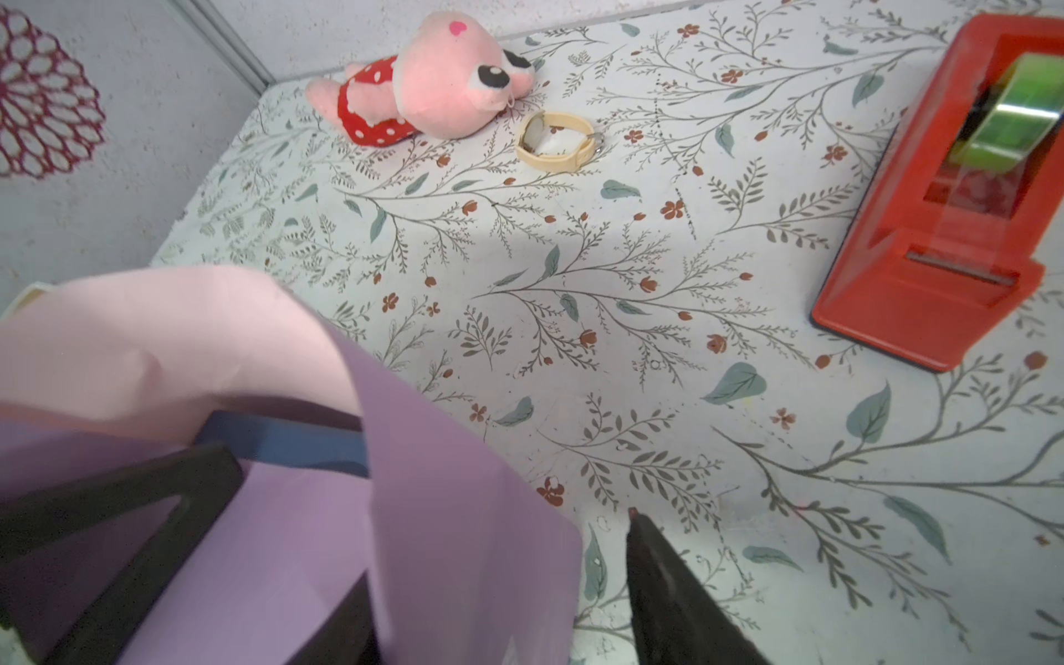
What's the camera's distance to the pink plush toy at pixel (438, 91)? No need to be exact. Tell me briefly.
Close to 31 centimeters.
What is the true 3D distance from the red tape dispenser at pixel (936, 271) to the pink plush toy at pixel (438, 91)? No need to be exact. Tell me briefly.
Estimated: 33 centimeters.
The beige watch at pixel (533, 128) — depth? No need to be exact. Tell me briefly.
Somewhere near 32 centimeters.
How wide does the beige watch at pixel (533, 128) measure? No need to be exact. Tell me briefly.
Around 7 centimeters, I'd say.
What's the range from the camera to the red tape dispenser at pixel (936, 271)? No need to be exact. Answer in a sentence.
The red tape dispenser at pixel (936, 271) sits about 15 centimeters away.
